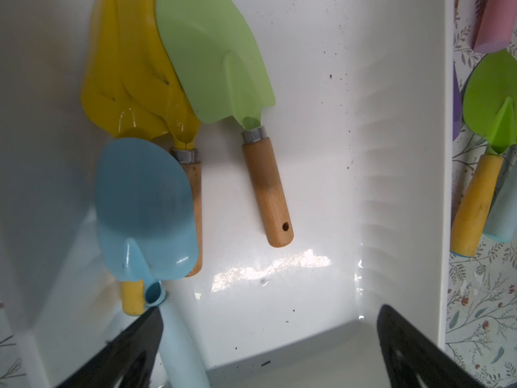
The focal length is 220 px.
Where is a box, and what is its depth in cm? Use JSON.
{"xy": [327, 151], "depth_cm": 19.4}
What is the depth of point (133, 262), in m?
0.137
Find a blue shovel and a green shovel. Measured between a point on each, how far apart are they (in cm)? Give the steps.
Blue shovel: pixel (143, 209), depth ≈ 13.2 cm
Green shovel: pixel (220, 61), depth ≈ 13.8 cm
Difference across the image ≈ 9.9 cm
Depth difference = 13.8 - 13.2 = 0.6 cm
Distance = √(difference across the image² + depth difference²) = √(9.9² + 0.6²) = 9.9 cm
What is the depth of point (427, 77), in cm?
14.3
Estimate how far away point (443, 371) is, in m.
0.062
